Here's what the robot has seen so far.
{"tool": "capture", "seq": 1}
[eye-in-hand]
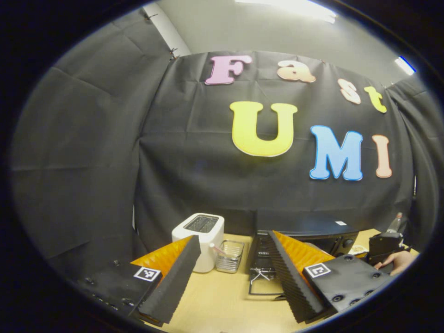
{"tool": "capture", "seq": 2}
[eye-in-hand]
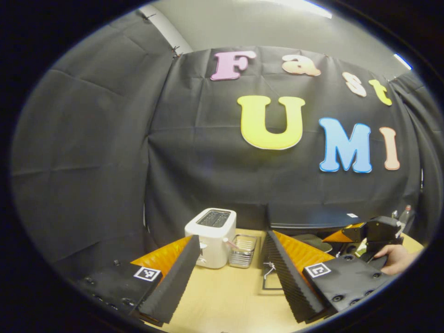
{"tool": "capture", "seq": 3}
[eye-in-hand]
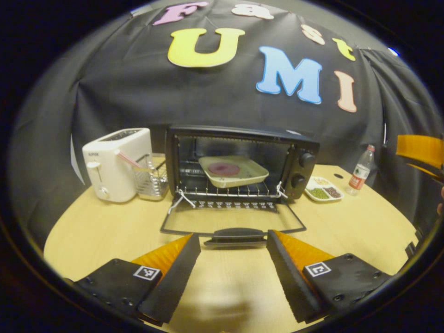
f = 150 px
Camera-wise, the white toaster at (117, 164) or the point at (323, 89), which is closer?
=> white toaster at (117, 164)
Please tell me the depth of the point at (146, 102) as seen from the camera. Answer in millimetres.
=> 533
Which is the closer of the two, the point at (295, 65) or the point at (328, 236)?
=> point at (328, 236)
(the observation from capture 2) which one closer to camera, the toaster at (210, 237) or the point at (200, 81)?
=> toaster at (210, 237)
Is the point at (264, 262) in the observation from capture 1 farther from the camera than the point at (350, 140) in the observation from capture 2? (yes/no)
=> No.
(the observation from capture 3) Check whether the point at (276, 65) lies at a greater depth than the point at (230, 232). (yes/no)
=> Yes.
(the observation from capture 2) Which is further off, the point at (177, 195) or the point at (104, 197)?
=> point at (177, 195)
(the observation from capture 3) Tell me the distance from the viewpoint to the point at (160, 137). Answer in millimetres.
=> 624
